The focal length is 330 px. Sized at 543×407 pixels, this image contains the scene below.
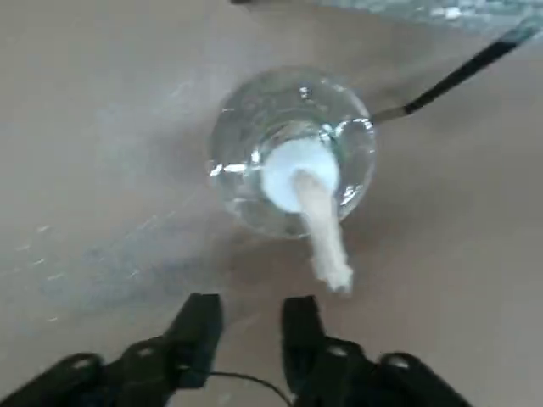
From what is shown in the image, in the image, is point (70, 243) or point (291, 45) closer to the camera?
point (291, 45)

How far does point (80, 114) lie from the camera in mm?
186

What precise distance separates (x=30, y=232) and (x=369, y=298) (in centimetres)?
22.0

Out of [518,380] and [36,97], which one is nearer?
[36,97]

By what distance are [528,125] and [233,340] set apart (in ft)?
0.754

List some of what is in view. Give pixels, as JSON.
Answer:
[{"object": "glass alcohol lamp", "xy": [292, 153]}]

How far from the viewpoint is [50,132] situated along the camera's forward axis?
0.616ft

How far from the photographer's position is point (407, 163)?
198 mm

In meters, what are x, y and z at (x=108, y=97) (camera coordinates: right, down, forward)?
(-0.094, -0.062, 0.184)

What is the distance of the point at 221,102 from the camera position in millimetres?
186

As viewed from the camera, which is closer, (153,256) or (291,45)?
(291,45)

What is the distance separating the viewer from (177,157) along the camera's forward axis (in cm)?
19.3

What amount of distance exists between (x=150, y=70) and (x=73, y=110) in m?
0.050

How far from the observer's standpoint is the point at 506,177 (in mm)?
202

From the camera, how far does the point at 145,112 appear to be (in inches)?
7.34

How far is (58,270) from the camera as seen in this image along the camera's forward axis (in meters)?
0.207

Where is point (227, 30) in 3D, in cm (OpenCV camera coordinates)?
(-2.5, -9.7, 17.8)

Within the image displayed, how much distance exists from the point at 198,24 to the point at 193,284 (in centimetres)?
15.4
